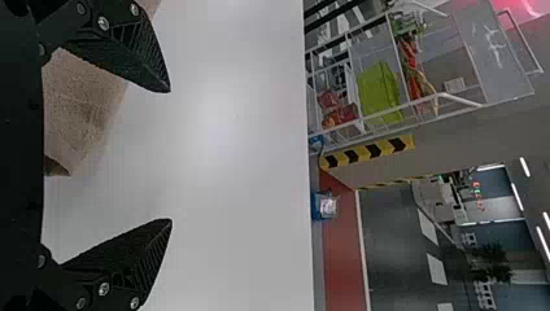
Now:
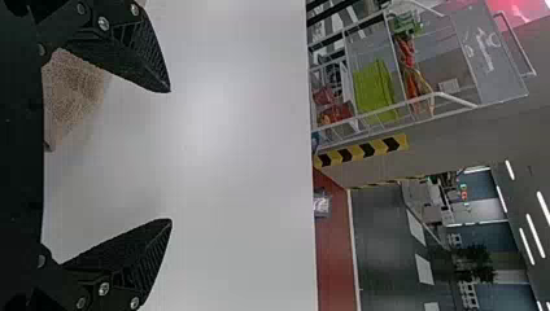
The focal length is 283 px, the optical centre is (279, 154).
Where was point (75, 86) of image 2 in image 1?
[88, 119]
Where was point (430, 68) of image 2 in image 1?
[434, 67]
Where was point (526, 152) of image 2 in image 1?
[536, 149]
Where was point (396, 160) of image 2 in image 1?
[403, 160]
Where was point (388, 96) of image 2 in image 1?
[392, 97]
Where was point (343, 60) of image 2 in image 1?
[347, 62]
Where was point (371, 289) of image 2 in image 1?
[381, 289]
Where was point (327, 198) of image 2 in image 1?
[334, 199]
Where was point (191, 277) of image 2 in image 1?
[191, 279]
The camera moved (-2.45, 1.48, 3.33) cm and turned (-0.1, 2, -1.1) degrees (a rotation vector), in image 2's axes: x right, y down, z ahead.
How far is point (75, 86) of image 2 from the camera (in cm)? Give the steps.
In image 1: (88, 119)
Lens distortion: small
Corrected for the turn = (88, 119) rotated by (0.1, -2, 1.1) degrees = (74, 114)
Shift in y = 114 - 86 = 28 px
Pixels from centre = 114 - 154 = -40 px
Depth = (focal length * move down - pixels from centre * move ahead) / shift = (283 * 1.48 - (-40) * 3.33) / 28 = (418.84 - (-133.2)) / 28 = 552.04 / 28 = 19.7 cm
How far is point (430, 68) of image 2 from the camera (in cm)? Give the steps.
In image 1: (434, 67)
Lens distortion: small
Corrected for the turn = (434, 67) rotated by (0.1, -2, 1.1) degrees = (423, 71)
Shift in x = 423 - 430 = -7 px, too small to triangulate
Depth ~ 225.5 cm
